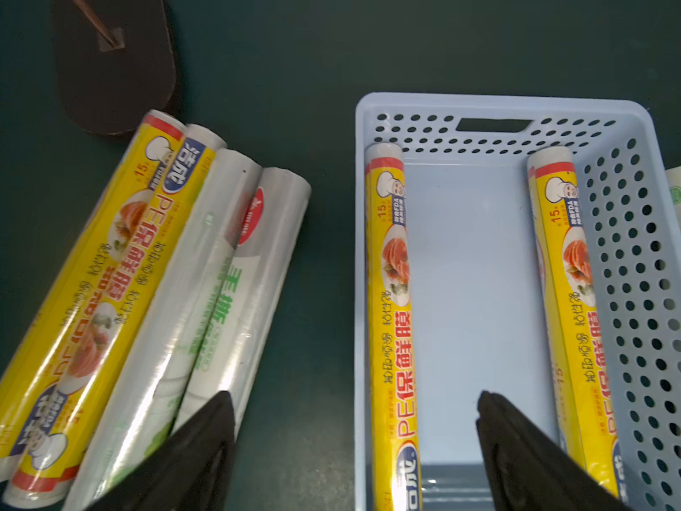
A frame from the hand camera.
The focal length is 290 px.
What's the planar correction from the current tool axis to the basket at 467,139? right 105 mm, up 49 mm
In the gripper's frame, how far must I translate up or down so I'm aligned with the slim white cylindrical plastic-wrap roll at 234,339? down 75 mm
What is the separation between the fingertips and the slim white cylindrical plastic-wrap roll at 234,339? approximately 164 mm
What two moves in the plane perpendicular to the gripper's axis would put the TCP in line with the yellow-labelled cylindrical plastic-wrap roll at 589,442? right 182 mm, down 143 mm
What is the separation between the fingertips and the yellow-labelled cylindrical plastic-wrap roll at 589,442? approximately 243 mm
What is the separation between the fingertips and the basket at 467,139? approximately 258 mm
